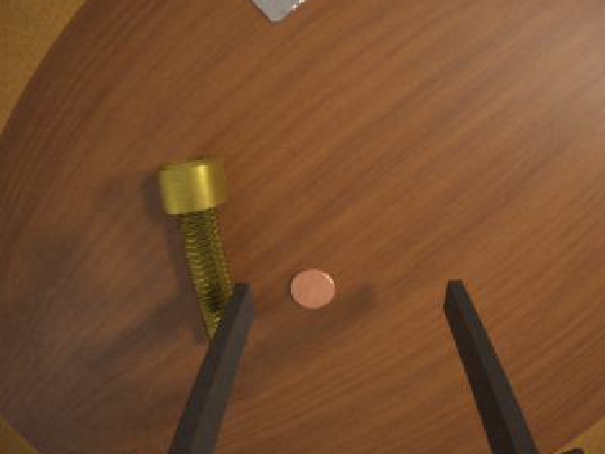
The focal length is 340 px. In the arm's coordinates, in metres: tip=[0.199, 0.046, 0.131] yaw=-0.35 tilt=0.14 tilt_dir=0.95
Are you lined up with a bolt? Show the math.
Bolt: pixel (200, 227)
Spot straight below the gripper: (346, 263)
Offset right in the picture ≈ -0.065 m
Offset up in the picture ≈ 0.027 m
Picture right, in the arm's axes = (cos(yaw), sin(yaw)) = (cos(-0.35), sin(-0.35)) = (0.939, -0.343)
Picture up, in the arm's axes = (-sin(yaw), cos(yaw)) = (0.343, 0.939)
Move = offset right × picture right + offset up × picture up = -0.065 × (0.939, -0.343) + 0.027 × (0.343, 0.939) = (-0.052, 0.048) m
Goal = tip + move = (0.199, 0.046) + (-0.052, 0.048) = (0.147, 0.094) m
Distance to move = √((-0.052)² + 0.048²) = 0.071 m
Lined up (within 0.02 m)? 0.071 ≥ 0.02, so no
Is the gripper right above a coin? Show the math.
Coin: pixel (313, 288)
Spot straight below the gripper: (346, 263)
Offset right in the picture ≈ -0.018 m
Offset up in the picture ≈ -0.013 m
Picture right, in the arm's axes = (cos(yaw), sin(yaw)) = (cos(-0.35), sin(-0.35)) = (0.939, -0.343)
Picture up, in the arm's axes = (-sin(yaw), cos(yaw)) = (0.343, 0.939)
Move = offset right × picture right + offset up × picture up = -0.018 × (0.939, -0.343) + (-0.013) × (0.343, 0.939) = (-0.021, -0.006) m
Goal = tip + move = (0.199, 0.046) + (-0.021, -0.006) = (0.178, 0.040) m
Distance to move = √((-0.021)² + (-0.006)²) = 0.022 m
Lined up (within 0.02 m)? 0.022 ≥ 0.02, so no
